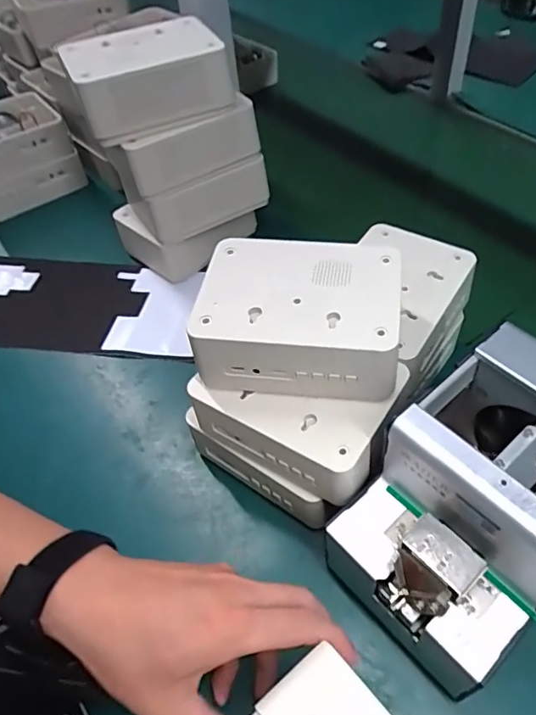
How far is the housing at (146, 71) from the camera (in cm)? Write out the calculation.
Opposite edges: (66, 107), (229, 70)
Real span ≈ 16.4 cm
Span in the image = √((229 - 66)² + (107 - 70)²) = 167 px
Focal length ≈ 520 px
Distance = focal length × real span / span in the image = 520 × 16.4 / 167 = 51.1 cm
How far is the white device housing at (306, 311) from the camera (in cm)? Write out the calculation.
Opposite edges: (187, 323), (399, 323)
Real span ≈ 15.3 cm
Span in the image = 399 - 187 = 212 px
Distance = focal length × real span / span in the image = 520 × 15.3 / 212 = 37.5 cm
